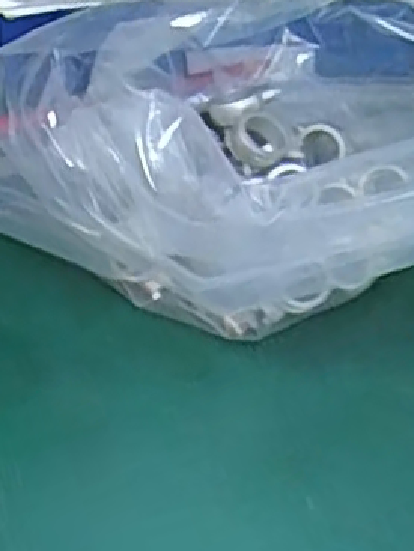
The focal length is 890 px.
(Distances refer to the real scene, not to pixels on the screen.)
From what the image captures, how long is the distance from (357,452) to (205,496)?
66 mm

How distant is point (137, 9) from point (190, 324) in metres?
0.142

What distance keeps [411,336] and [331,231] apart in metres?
0.073

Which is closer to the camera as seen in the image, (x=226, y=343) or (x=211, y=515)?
(x=211, y=515)

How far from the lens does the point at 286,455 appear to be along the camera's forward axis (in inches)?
14.51

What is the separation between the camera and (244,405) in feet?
1.247

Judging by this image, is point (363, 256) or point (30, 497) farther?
point (363, 256)

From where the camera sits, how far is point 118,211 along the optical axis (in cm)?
34.9

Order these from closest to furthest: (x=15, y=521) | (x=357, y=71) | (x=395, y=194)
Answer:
(x=15, y=521)
(x=395, y=194)
(x=357, y=71)

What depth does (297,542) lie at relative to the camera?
13.67 inches

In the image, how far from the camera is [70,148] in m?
0.353

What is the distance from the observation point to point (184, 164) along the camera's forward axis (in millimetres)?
342

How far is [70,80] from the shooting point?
399 millimetres

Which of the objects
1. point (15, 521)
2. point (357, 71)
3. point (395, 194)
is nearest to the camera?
point (15, 521)

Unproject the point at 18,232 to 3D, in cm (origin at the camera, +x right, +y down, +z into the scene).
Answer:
(-8.5, -1.9, 39.9)

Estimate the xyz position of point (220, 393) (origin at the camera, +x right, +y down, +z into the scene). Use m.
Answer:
(0.005, 0.049, 0.382)

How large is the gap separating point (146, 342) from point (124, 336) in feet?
0.033

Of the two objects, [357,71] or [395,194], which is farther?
[357,71]

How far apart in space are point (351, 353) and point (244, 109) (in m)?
0.118

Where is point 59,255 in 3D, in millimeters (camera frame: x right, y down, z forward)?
(-66, -9, 398)

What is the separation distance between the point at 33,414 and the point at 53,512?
41 millimetres

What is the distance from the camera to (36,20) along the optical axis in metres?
0.388

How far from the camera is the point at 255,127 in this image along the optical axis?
39.9cm
